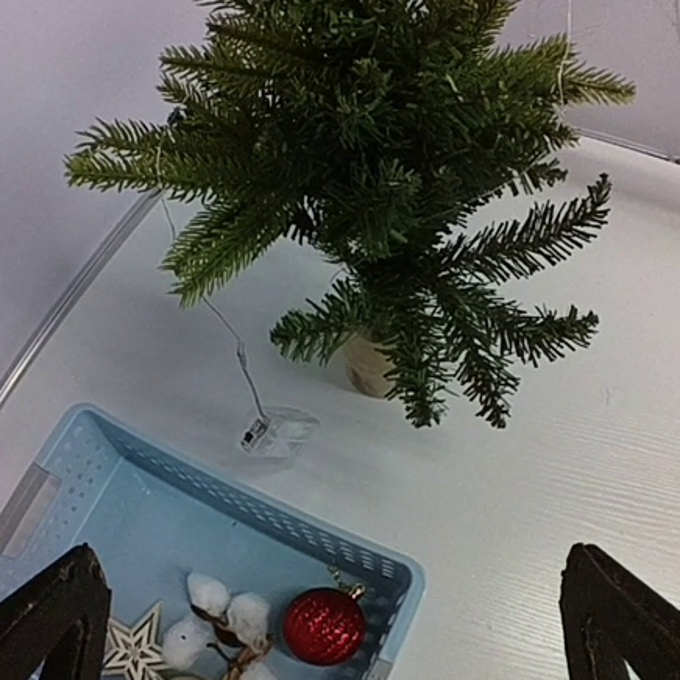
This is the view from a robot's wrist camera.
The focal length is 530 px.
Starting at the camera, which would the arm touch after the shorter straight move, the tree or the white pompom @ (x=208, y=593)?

the tree

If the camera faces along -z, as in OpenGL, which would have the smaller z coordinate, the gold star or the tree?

the gold star

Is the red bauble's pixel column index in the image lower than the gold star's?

no

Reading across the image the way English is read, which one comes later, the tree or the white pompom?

the tree

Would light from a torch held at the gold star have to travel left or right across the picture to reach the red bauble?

right

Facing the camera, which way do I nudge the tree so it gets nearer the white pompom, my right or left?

right

